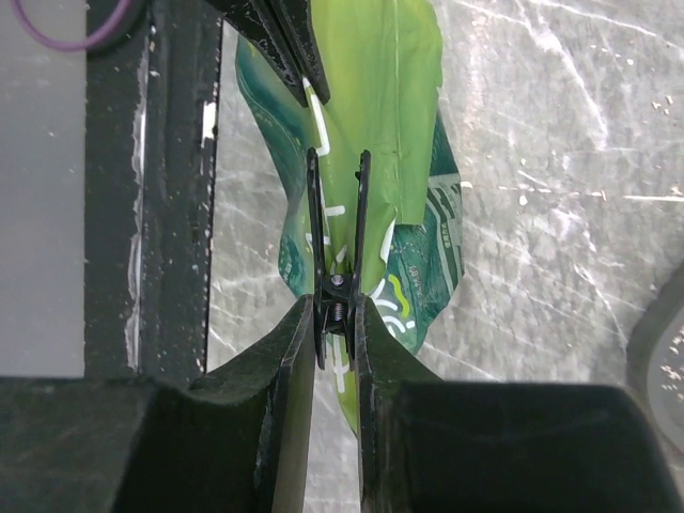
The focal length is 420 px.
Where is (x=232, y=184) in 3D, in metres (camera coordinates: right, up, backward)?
(-0.100, 0.060, -0.357)

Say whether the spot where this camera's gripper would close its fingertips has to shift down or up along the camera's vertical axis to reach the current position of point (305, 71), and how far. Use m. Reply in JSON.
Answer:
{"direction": "up", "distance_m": 0.086}

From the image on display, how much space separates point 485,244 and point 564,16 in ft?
0.600

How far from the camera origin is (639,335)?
312mm

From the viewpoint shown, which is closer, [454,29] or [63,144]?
[454,29]

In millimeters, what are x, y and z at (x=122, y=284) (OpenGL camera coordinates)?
(-203, -27, -372)

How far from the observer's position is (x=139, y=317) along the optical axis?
0.375 m

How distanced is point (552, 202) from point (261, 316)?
25.7 cm

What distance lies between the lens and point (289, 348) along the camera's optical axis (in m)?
0.095

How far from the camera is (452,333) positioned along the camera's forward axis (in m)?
0.348

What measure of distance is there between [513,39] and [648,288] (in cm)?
22.1

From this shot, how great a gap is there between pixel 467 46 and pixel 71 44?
334 millimetres

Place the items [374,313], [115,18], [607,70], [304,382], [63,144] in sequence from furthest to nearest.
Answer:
[63,144], [115,18], [607,70], [374,313], [304,382]

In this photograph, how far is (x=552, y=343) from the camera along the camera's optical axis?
0.340 metres

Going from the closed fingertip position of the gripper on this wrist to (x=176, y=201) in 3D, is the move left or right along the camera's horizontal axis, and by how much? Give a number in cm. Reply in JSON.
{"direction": "left", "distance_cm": 14.4}

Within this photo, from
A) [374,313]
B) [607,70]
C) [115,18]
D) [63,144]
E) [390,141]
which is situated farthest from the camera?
[63,144]

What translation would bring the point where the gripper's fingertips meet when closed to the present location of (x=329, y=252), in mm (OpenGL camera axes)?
(-2, 19, -2)

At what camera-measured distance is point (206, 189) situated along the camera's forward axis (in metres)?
0.360

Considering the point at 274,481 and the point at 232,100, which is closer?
the point at 274,481

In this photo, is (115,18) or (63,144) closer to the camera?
(115,18)

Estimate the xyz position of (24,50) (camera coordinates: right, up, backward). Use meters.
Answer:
(-0.285, 0.178, -0.364)

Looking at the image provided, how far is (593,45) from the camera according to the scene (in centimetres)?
31.7

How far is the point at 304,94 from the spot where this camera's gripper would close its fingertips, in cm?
8.4

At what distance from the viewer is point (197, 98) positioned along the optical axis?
1.160 ft

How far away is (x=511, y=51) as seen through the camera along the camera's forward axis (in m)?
0.323

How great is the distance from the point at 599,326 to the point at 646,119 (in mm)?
164

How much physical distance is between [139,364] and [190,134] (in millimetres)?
212
